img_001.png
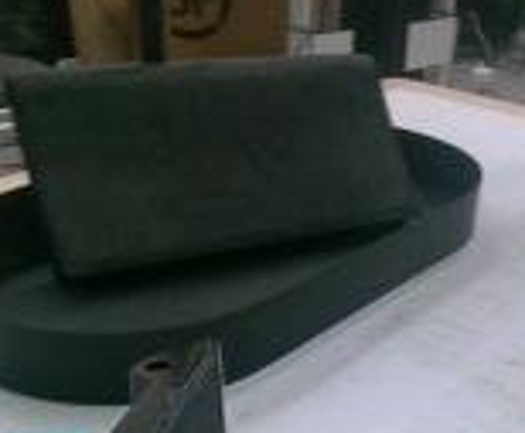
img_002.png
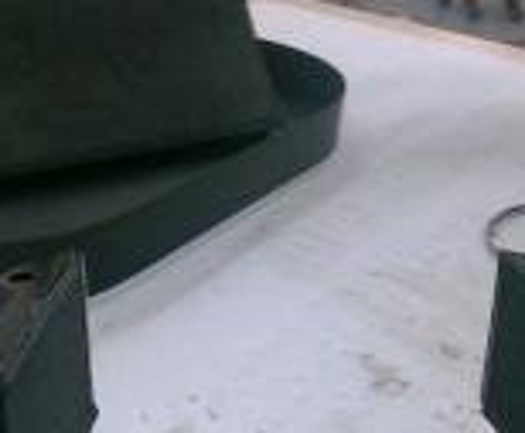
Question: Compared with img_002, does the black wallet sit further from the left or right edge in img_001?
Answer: left

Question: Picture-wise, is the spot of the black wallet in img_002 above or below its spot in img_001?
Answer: above

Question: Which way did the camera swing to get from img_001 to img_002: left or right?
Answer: right

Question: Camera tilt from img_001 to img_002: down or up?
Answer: down

